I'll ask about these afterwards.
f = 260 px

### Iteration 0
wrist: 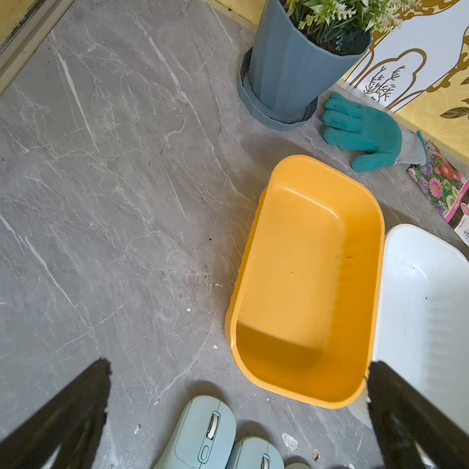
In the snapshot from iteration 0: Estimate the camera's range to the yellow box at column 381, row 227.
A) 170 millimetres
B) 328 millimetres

B) 328 millimetres


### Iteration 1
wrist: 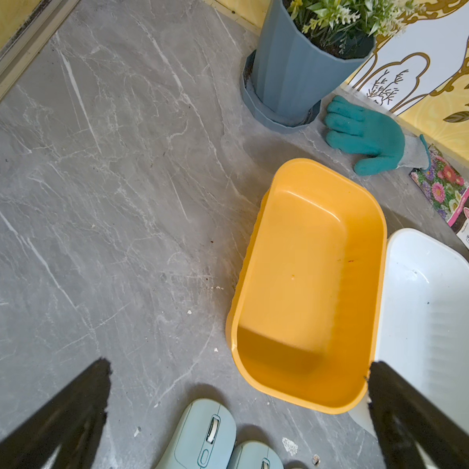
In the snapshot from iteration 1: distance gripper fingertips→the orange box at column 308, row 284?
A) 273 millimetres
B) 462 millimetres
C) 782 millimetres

A) 273 millimetres


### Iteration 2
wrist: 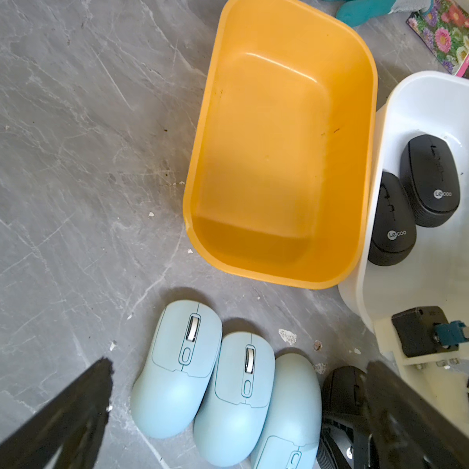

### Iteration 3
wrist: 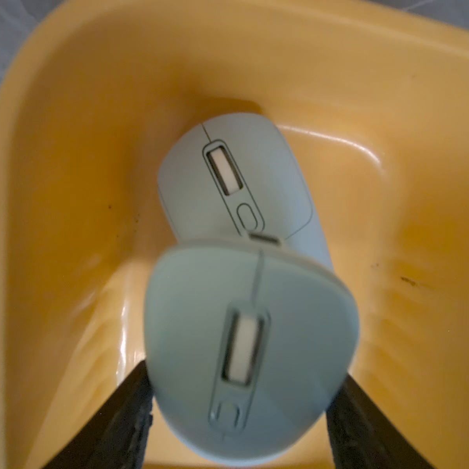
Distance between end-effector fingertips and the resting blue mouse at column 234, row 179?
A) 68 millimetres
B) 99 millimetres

A) 68 millimetres

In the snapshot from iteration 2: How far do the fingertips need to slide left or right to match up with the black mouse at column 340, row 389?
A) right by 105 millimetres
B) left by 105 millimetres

A) right by 105 millimetres


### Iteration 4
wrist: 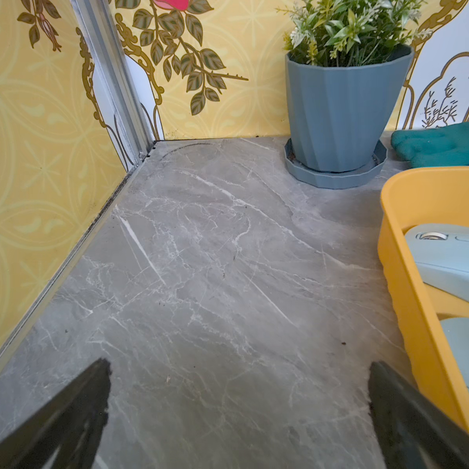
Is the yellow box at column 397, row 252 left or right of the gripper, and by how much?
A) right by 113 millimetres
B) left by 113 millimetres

A) right by 113 millimetres

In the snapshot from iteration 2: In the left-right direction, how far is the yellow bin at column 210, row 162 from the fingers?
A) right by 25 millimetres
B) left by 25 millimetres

B) left by 25 millimetres

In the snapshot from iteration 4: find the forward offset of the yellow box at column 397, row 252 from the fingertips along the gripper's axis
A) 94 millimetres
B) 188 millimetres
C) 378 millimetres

A) 94 millimetres

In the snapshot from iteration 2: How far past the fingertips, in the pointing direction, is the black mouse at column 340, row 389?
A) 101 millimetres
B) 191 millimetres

A) 101 millimetres

